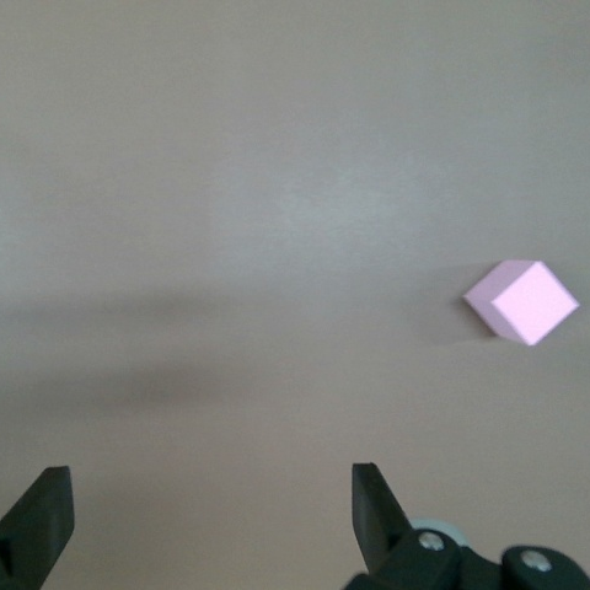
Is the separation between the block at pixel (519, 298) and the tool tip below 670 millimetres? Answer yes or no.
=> yes
